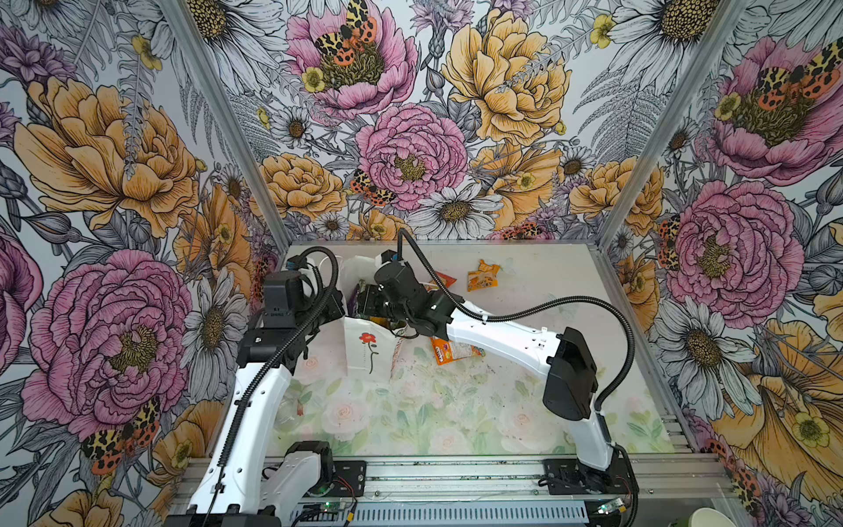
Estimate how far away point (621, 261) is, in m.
1.184
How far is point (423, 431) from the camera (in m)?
0.820
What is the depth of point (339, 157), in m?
1.000
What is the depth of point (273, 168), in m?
1.024
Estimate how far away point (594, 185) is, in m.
1.102
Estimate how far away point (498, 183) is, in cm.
108.3
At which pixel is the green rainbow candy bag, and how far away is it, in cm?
(370, 307), 69.5 cm
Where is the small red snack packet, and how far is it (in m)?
(446, 281), 1.082 m
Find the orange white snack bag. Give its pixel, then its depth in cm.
(444, 350), 91.7 cm
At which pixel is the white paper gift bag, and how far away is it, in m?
(368, 349), 0.789 m
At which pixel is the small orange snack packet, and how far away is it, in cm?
(486, 277), 109.4 cm
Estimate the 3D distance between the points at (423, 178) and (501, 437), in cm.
76.8
